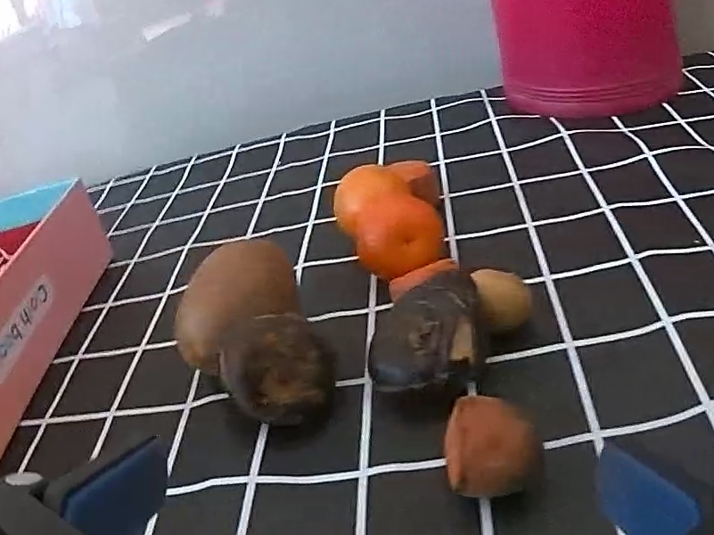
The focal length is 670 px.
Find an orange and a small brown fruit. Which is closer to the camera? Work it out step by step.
Orange: at (398, 232), depth ≈ 28.6 cm
Small brown fruit: at (491, 441), depth ≈ 18.0 cm
Comparison: 18.0 < 28.6
Closer to the camera: small brown fruit
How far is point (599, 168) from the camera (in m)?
0.349
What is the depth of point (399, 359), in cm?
22.8
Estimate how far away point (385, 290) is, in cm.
30.2
